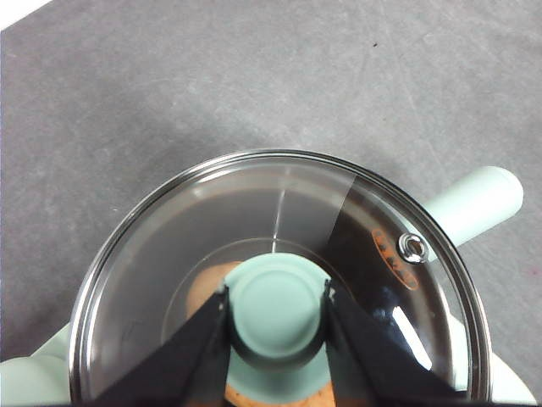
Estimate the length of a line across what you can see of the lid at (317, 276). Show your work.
Real span ≈ 15.0 cm
Edge pixels: (86, 276), (468, 276)
Span in the image = 468 - 86 = 382 px
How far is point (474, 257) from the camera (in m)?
0.319
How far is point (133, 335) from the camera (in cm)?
16.0
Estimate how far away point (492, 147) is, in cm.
35.7
